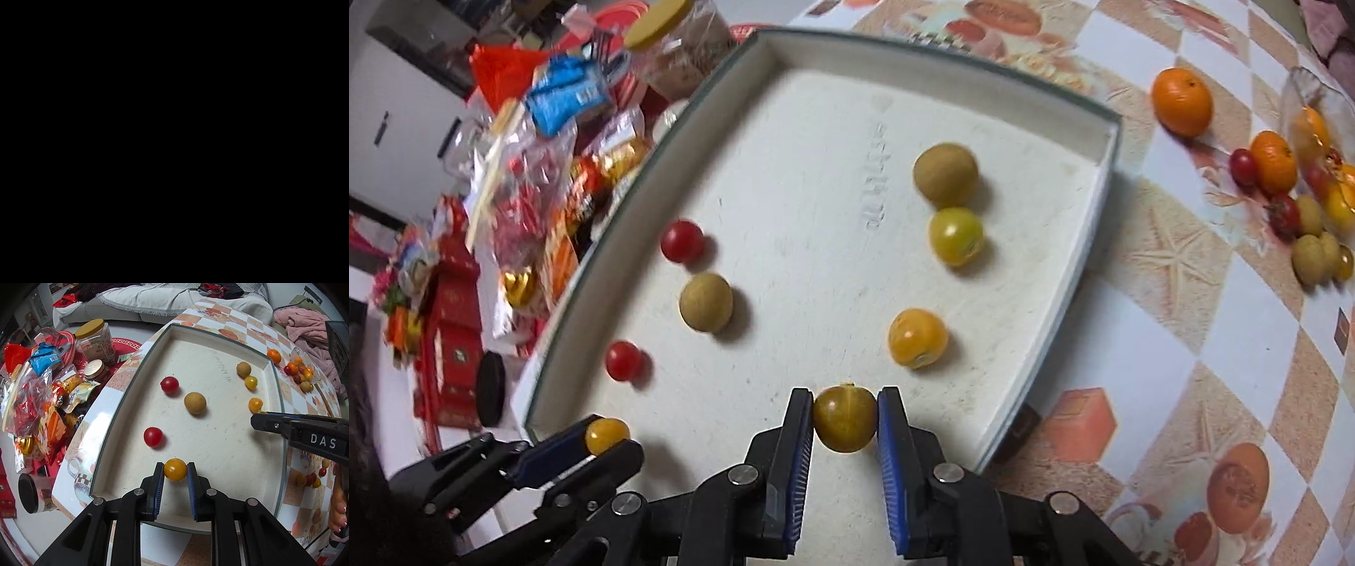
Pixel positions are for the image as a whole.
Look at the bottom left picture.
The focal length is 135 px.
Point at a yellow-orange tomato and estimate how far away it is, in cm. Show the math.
Position in the image: (175, 472)
Endpoints: (175, 457), (175, 481)
Size in pixels = 481 − 457 = 24 px
True size ≈ 2.1 cm
Depth = focal length × true size / size in pixels = 135 × 2.1 / 24 = 11.8 cm
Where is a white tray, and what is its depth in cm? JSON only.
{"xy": [218, 348], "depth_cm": 21.5}
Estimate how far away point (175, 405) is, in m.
0.17
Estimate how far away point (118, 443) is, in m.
0.15
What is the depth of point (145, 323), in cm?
106.3
